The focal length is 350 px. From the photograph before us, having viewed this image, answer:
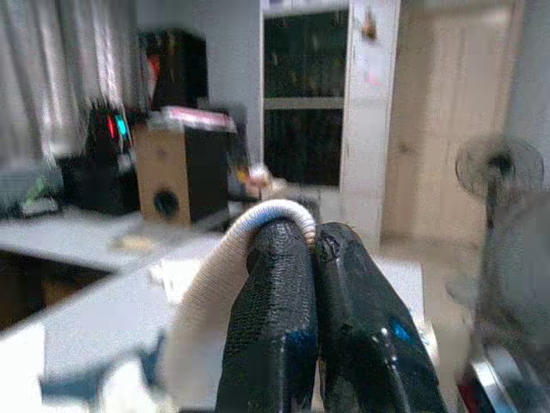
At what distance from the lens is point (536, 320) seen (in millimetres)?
869

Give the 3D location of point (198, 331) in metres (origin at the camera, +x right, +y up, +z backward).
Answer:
(-0.024, -0.038, -0.105)

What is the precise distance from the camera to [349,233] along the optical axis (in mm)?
83

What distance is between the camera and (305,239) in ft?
0.269

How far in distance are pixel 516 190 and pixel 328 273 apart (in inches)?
42.92

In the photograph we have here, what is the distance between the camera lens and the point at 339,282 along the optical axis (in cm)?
6.7

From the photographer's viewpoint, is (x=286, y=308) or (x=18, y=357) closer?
(x=286, y=308)

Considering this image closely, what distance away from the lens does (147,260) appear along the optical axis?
918 millimetres

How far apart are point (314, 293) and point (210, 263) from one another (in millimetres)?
42

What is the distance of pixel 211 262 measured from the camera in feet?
0.324

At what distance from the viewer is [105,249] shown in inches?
38.70

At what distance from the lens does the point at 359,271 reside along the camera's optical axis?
0.069m

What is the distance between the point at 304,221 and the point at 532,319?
1053mm

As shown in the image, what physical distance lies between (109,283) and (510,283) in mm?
1008

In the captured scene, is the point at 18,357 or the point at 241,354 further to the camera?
the point at 18,357

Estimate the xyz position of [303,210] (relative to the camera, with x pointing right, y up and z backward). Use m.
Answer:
(0.007, -0.001, -0.090)

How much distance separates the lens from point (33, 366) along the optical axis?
497 mm

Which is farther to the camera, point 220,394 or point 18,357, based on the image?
point 18,357

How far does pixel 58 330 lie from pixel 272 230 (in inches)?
26.47

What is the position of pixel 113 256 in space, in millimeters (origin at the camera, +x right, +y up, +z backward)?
(-440, -134, -934)

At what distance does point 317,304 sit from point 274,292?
0.010 metres
